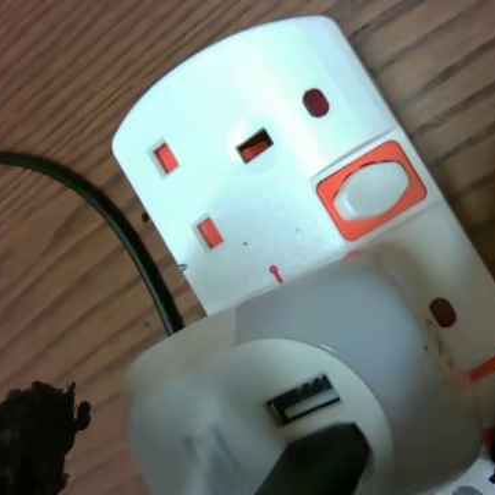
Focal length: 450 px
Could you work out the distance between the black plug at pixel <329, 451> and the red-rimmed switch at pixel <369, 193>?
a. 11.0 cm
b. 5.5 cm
b. 5.5 cm
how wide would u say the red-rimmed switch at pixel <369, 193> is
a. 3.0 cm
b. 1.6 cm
b. 1.6 cm
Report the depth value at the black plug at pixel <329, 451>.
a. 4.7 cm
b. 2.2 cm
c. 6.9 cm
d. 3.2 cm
c. 6.9 cm
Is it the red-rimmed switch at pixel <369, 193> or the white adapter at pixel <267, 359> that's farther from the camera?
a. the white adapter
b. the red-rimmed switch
b. the red-rimmed switch
